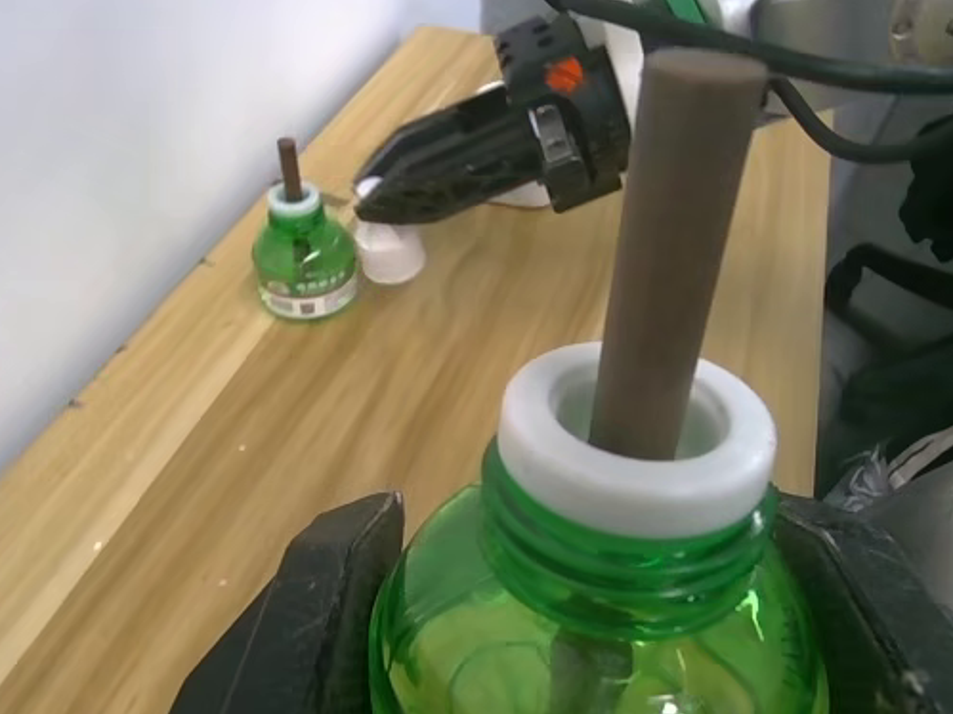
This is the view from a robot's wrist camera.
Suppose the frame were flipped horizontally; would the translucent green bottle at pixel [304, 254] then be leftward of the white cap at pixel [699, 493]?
no
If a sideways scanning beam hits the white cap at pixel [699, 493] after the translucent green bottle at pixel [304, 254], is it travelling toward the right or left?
right
